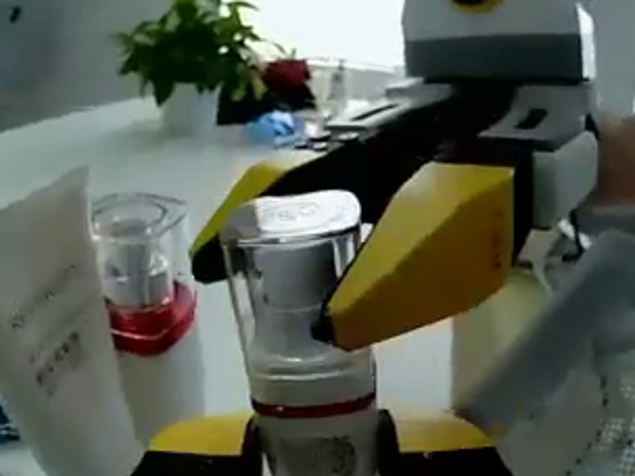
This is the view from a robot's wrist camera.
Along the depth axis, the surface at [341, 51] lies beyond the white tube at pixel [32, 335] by 205.7 cm.
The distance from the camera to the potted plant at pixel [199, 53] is 90.0 cm.
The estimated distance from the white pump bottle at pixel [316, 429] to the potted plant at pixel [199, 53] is 96.4 cm.
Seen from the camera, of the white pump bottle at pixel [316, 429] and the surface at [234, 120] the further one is the surface at [234, 120].
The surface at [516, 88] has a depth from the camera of 14.0 cm.
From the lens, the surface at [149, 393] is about 15.4 cm away.
